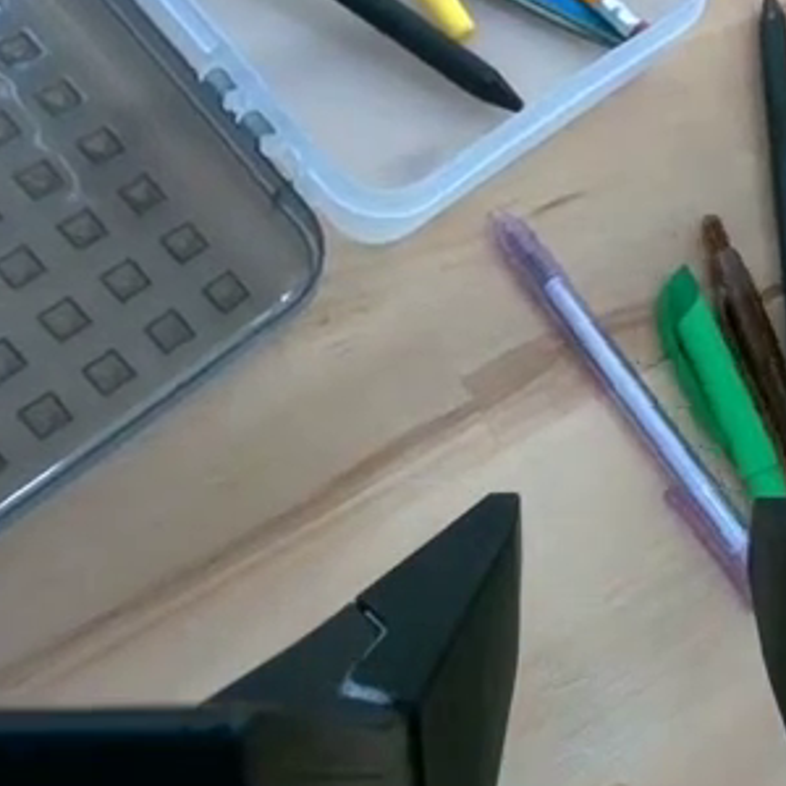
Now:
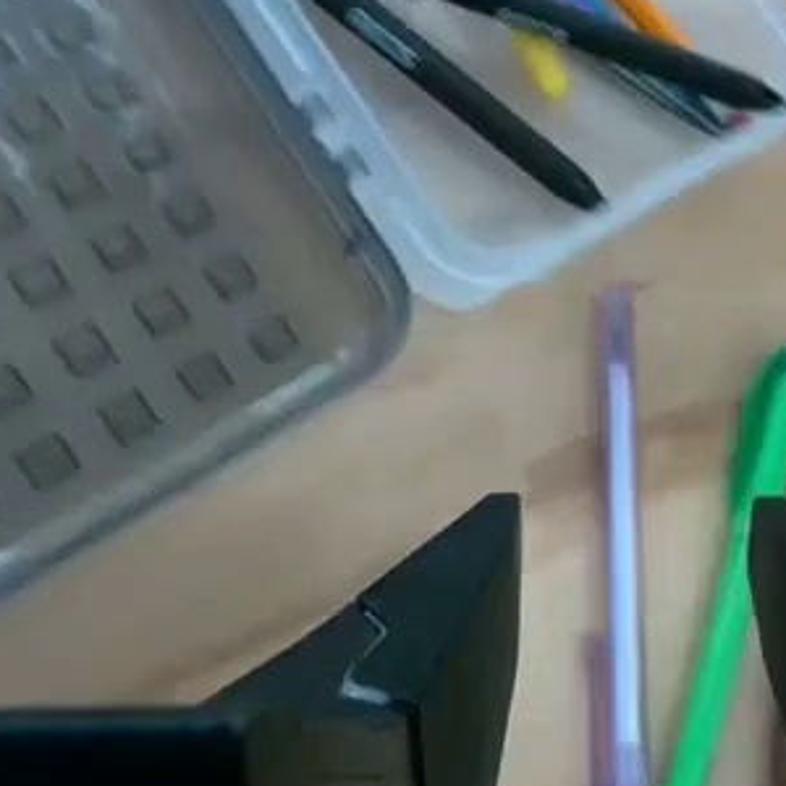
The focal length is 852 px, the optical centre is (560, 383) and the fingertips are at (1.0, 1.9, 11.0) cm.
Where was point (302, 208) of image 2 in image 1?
[232, 172]
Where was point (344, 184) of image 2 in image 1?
[257, 147]
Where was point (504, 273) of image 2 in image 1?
[423, 204]
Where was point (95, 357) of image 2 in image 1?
[74, 324]
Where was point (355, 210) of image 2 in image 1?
[270, 169]
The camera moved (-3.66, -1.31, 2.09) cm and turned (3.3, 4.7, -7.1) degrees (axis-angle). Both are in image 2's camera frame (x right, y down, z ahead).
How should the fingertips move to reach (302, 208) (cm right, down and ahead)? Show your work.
In image 1: (232, 172)
Lens distortion: small
Corrected for the turn = (232, 172) rotated by (-3.3, -4.7, 7.1) degrees = (181, 173)
Parallax in x = 181 - 302 = -121 px
Pixels from centre = 181 - 560 = -379 px
Depth = (focal length * move right - pixels from centre * move ahead) / parallax = (852 * (-3.66) - (-379) * 2.09) / (-121) = (-3118.32 - (-792.11)) / (-121) = -2326.21 / (-121) = 19.2 cm
Right of the camera = (x - centre x) * depth / focal length = (302 - 560) * 19.2 / 852 = -5.8 cm
Down from the camera = (y - centre y) * depth / focal length = (208 - 383) * 19.2 / 852 = -3.9 cm
From the fingertips = (right, down, depth) - fingertips = (-5.8, -3.9, 19.2) - (1.0, 1.9, 11.0) = (-6.8, -5.8, 8.2) cm
Between the fingers? no
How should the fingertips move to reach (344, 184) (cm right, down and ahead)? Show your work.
In image 1: (257, 147)
Lens distortion: small
Corrected for the turn = (257, 147) rotated by (-3.3, -4.7, 7.1) degrees = (211, 152)
Parallax in x = 211 - 344 = -133 px
Pixels from centre = 211 - 560 = -349 px
Depth = (focal length * move right - pixels from centre * move ahead) / parallax = (852 * (-3.66) - (-349) * 2.09) / (-133) = (-3118.32 - (-729.41)) / (-133) = -2388.91 / (-133) = 18.0 cm
Right of the camera = (x - centre x) * depth / focal length = (344 - 560) * 18.0 / 852 = -4.6 cm
Down from the camera = (y - centre y) * depth / focal length = (184 - 383) * 18.0 / 852 = -4.2 cm
From the fingertips = (right, down, depth) - fingertips = (-4.6, -4.2, 18.0) - (1.0, 1.9, 11.0) = (-5.6, -6.1, 7.0) cm
Between the fingers? no
